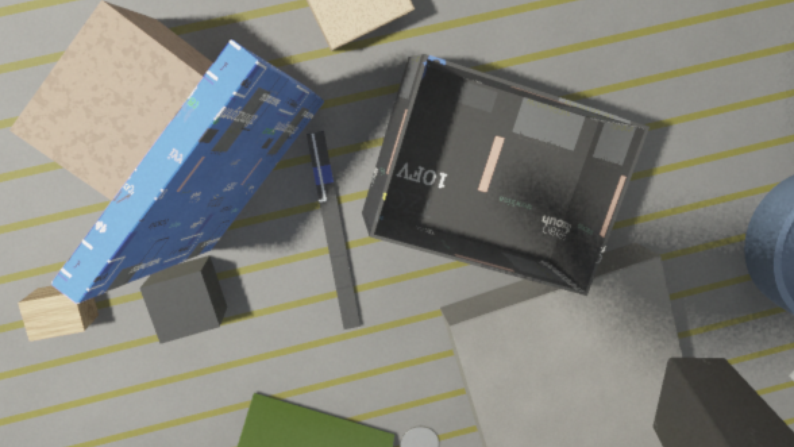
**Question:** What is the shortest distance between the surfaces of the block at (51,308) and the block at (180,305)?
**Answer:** about 3.5 cm

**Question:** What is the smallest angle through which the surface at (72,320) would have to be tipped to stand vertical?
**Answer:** about 89 deg

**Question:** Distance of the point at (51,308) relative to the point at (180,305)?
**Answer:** about 6.6 cm

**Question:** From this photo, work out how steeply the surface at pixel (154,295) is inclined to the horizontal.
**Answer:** about 0 deg

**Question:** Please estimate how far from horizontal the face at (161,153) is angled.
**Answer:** about 12 deg

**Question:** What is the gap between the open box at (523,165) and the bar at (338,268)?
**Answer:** about 1.2 cm

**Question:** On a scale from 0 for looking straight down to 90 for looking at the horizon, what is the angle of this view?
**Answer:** about 14 deg

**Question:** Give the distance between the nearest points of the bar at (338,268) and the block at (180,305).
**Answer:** about 6.2 cm

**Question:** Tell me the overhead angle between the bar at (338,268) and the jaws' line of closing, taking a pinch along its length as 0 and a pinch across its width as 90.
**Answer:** about 80 deg

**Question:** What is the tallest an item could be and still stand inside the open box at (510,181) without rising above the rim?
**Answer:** about 5.6 cm

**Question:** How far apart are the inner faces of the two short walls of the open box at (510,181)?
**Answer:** about 11.2 cm

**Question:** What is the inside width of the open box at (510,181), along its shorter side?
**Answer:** about 8.6 cm

